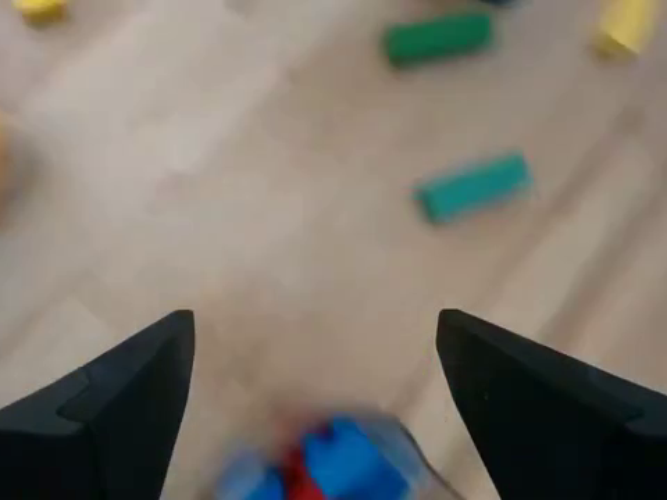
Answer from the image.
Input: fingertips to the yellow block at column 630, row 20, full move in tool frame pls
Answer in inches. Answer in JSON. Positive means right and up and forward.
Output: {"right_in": 9.5, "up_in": 4.1, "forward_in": 10.0}
